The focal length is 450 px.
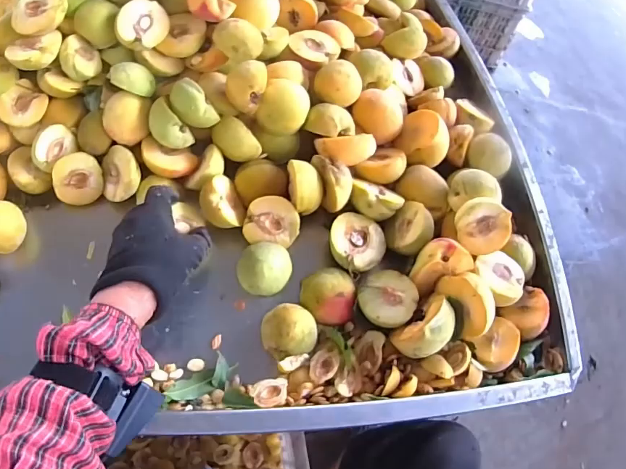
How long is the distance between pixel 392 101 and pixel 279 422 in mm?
389

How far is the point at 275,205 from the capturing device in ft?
1.528

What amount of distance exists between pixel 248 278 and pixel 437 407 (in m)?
0.229

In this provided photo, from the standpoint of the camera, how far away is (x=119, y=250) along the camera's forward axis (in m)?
0.355

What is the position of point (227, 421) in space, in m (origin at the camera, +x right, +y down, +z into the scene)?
(-0.070, 0.162, 0.360)

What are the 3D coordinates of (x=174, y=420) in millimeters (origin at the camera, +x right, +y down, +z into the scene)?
(-116, 162, 351)

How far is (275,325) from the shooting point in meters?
0.422

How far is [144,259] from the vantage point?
343mm

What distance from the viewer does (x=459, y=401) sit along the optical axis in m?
0.400

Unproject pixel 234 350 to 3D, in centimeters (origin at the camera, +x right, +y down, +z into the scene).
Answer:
(-7.7, 11.6, 43.4)

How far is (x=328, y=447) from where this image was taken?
79.3cm

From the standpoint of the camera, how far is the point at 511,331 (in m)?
0.454

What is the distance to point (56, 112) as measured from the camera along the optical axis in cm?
45.5

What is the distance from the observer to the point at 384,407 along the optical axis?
1.265ft
